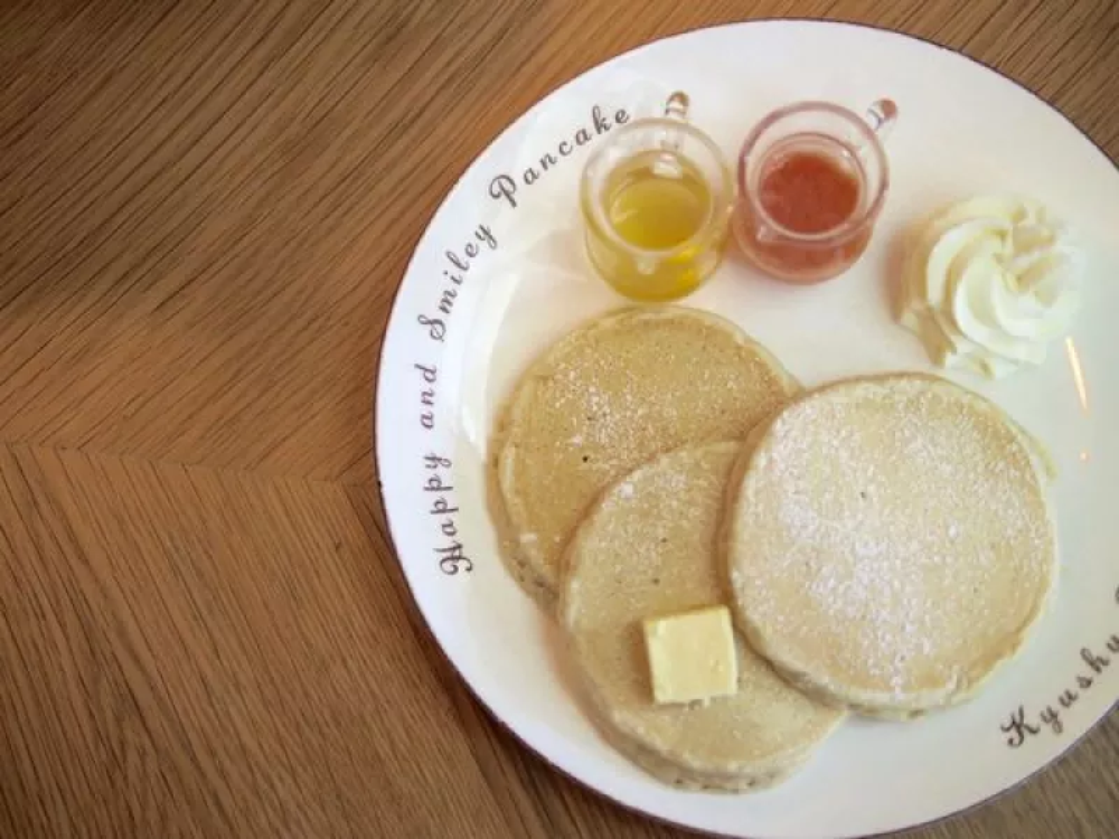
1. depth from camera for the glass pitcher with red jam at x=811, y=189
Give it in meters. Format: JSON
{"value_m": 0.541}
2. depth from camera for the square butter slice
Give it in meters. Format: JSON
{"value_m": 0.505}
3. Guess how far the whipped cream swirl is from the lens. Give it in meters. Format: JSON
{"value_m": 0.533}
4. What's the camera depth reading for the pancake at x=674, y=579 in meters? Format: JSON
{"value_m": 0.520}
